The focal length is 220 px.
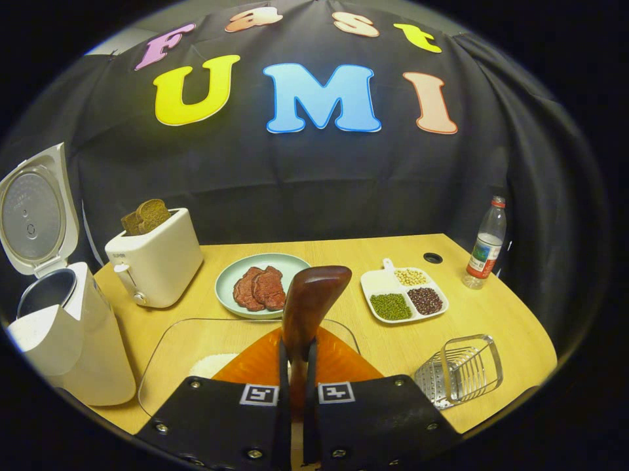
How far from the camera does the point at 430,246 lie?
570mm

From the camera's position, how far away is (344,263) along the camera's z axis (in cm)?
50.2

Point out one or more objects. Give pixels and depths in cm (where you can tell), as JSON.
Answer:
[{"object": "cooker", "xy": [76, 353]}, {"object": "water bottle", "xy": [484, 244]}, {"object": "white toaster", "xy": [156, 265], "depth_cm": 30.1}, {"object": "glass dish", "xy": [168, 353]}, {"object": "wooden spoon", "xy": [311, 294], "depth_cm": 8.9}, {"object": "green plate", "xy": [231, 275], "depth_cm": 43.1}]

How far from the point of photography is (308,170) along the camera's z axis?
1.965 feet

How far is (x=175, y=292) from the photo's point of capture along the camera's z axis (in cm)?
35.0

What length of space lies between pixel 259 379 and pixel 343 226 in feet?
2.064

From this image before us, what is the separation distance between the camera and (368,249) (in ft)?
1.876

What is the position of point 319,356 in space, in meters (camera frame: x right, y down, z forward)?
(0.004, 0.073, 0.096)

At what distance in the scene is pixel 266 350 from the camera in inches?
3.90

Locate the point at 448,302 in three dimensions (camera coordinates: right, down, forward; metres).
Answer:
(0.262, 0.143, 0.327)

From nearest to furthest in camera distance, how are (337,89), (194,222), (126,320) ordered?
(126,320) → (337,89) → (194,222)

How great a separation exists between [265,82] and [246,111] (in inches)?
5.15

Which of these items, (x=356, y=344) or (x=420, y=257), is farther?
(x=420, y=257)

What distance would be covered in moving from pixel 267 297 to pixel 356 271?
0.704 ft

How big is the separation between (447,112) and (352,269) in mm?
713

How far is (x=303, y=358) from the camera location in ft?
0.334

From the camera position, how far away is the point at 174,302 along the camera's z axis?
342mm
